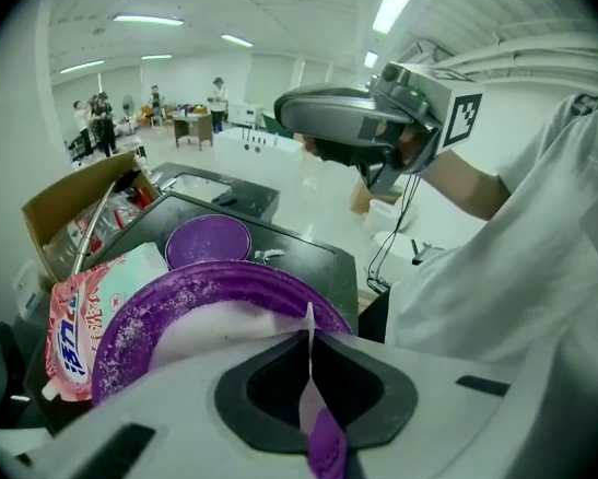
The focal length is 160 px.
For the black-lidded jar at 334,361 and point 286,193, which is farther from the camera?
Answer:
Not found
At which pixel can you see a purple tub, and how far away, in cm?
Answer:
156,312, 10 centimetres
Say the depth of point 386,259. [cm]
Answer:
~159 centimetres
